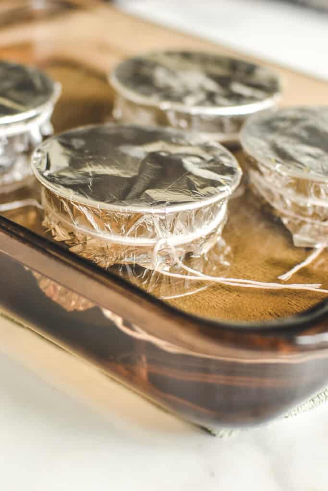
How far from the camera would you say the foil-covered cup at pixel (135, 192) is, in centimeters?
38 cm.

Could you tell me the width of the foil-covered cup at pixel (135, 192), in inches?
3 in.

